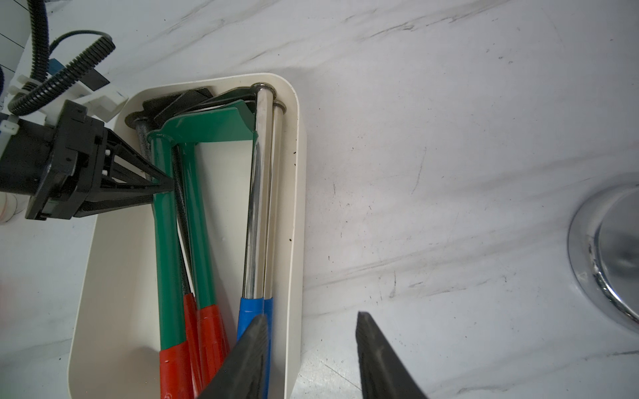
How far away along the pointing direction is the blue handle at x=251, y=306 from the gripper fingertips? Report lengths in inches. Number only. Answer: 4.0
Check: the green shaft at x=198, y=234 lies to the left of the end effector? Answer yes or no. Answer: Yes
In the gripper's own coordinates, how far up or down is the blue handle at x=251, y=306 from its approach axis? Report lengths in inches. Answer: down: 4.5
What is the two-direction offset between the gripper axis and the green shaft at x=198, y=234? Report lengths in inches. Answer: left: 5.8, down: 3.1
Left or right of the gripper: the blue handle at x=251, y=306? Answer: left
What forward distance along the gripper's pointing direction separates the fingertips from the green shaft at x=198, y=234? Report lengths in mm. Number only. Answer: 176
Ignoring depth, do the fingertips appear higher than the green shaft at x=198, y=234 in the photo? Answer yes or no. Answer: No
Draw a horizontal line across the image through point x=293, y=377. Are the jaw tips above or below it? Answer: Above
